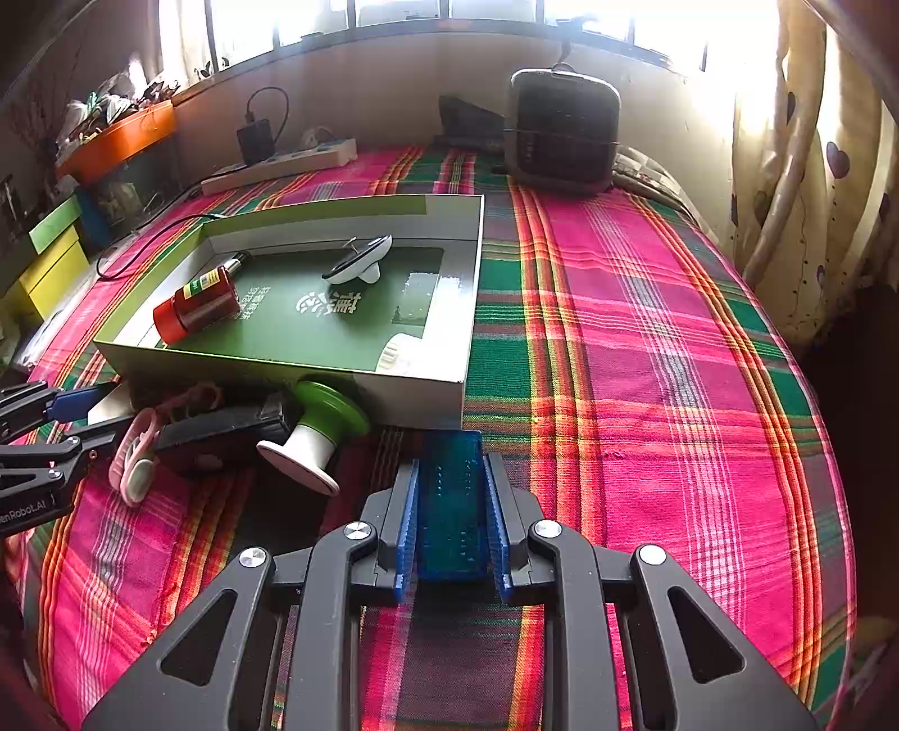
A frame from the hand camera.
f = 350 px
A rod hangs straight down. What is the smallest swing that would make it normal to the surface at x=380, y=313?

2°

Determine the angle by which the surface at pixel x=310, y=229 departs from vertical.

12°

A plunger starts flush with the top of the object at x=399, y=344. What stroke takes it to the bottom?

3.3cm

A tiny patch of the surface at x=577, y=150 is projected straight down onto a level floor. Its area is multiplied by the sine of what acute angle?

4°

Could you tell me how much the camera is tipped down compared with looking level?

49°

